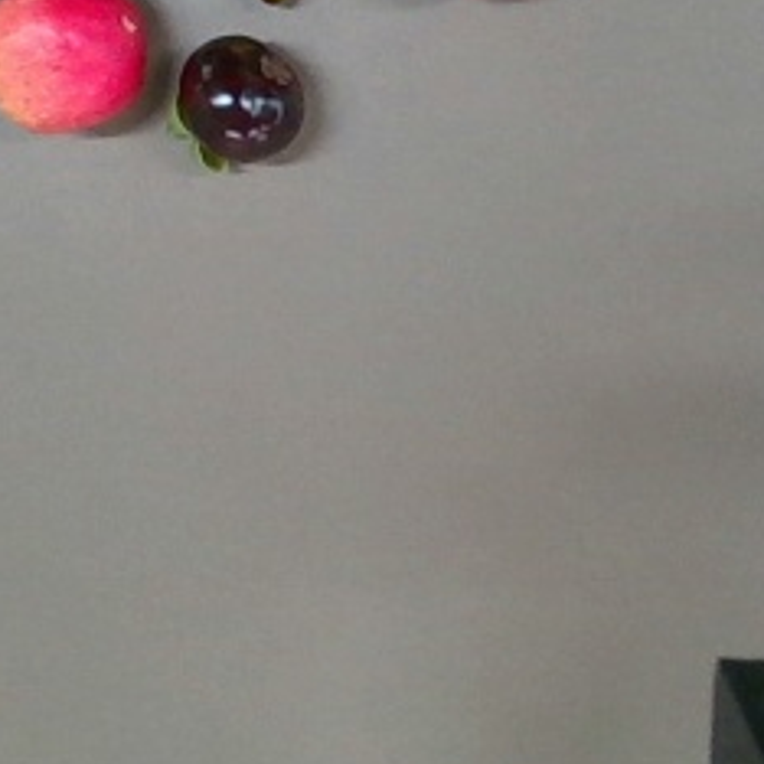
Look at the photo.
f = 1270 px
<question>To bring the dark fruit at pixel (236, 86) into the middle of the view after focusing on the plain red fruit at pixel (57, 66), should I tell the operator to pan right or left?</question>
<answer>Right.</answer>
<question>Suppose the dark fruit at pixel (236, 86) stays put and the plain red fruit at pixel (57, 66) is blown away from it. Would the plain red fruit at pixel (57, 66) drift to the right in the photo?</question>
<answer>No.</answer>
